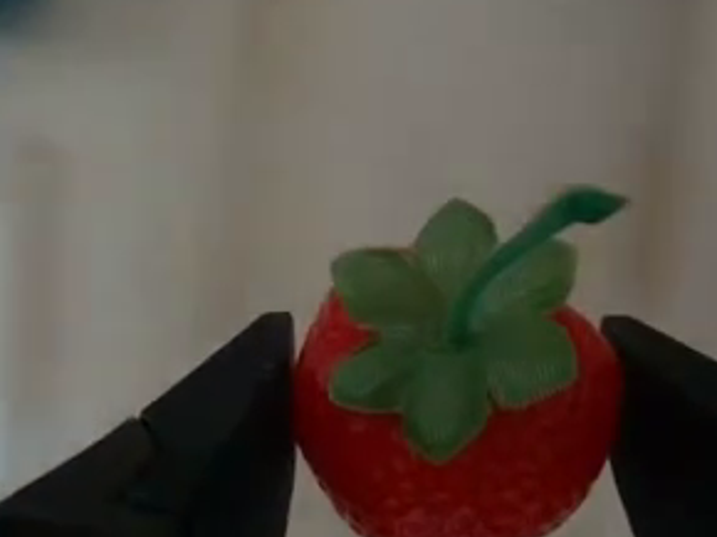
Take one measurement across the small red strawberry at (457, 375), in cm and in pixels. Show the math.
Physical size ≈ 3.6 cm
Edge pixels: (295, 373), (619, 377)
Apparent size = √((619 - 295)² + (377 - 373)²) = 324 px
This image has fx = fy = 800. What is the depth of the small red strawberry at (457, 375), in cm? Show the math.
Distance = focal length · physical size / apparent size = 800 · 3.6 / 324 = 8.9 cm
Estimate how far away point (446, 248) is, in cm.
8.9
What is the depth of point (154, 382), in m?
0.275
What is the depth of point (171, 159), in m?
0.265
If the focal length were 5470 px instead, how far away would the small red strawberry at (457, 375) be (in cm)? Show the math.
Distance = focal length · physical size / apparent size = 5470 · 3.6 / 324 = 60.8 cm
